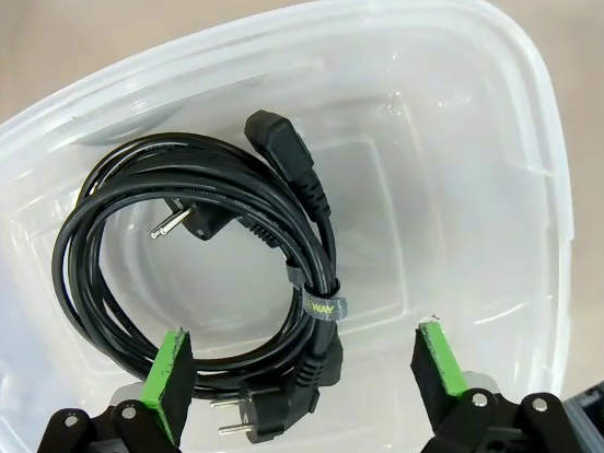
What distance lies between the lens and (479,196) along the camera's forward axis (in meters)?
0.232

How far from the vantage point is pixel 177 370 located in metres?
0.120

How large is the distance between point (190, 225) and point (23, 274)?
158 millimetres

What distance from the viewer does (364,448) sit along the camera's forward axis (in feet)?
0.962

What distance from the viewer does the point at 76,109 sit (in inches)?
4.48

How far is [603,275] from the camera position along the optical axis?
0.248m

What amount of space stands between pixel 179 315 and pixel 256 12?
19.5 cm

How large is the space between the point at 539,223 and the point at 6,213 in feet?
0.991

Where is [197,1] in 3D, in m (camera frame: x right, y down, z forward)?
(-0.061, -0.132, 0.201)

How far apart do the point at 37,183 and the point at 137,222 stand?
7.3cm

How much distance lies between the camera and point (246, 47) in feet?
0.357

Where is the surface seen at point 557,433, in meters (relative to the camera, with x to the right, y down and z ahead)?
(0.064, 0.051, 0.075)

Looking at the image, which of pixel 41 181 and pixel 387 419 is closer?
pixel 41 181

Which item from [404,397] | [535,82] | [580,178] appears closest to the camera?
[535,82]

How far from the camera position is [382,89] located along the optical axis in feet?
0.700

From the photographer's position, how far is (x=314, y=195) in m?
0.175

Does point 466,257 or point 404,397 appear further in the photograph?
point 404,397
